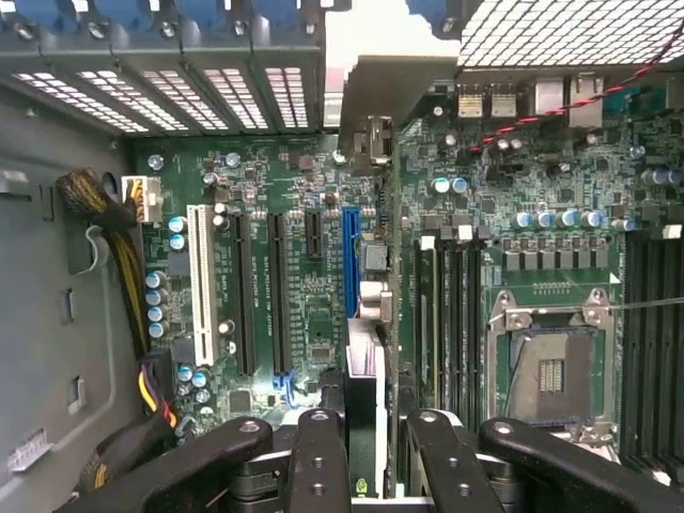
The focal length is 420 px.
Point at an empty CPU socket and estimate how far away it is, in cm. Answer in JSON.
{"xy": [550, 369], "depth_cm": 24.5}
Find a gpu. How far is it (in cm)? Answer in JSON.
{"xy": [369, 369], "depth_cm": 12.4}
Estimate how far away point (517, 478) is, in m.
0.10
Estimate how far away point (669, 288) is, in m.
0.24
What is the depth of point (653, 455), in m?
0.25
